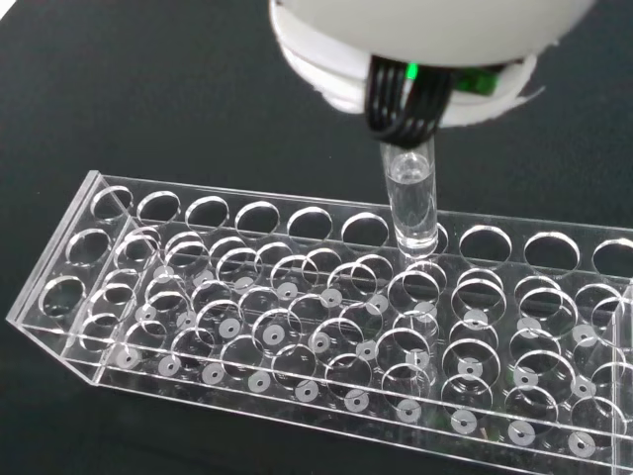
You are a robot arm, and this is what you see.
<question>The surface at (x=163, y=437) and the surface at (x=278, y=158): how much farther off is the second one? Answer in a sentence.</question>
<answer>Compared with the surface at (x=163, y=437), the surface at (x=278, y=158) is farther from the lens by 8.6 cm.</answer>
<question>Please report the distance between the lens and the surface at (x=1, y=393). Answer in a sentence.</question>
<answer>From where the picture was taken, the surface at (x=1, y=393) is about 30.2 cm away.</answer>
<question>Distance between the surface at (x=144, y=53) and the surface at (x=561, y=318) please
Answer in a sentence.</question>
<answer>The estimated distance from the surface at (x=561, y=318) to the surface at (x=144, y=53) is 33.3 cm.</answer>
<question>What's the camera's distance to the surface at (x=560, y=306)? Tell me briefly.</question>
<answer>The surface at (x=560, y=306) is at a depth of 26.9 cm.</answer>
